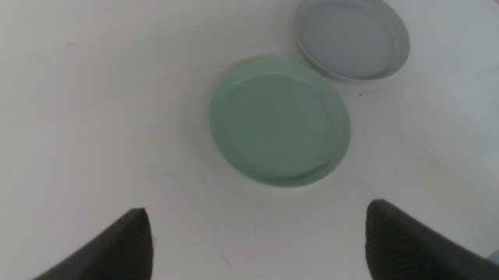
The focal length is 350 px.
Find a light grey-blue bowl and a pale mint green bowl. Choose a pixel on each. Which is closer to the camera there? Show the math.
Light grey-blue bowl: pixel (351, 37), depth ≈ 58.5 cm
Pale mint green bowl: pixel (279, 121), depth ≈ 46.4 cm
Comparison: 46.4 < 58.5
Closer to the camera: pale mint green bowl
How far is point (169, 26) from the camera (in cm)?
54.8
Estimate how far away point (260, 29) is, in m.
0.573
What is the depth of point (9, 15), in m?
0.509
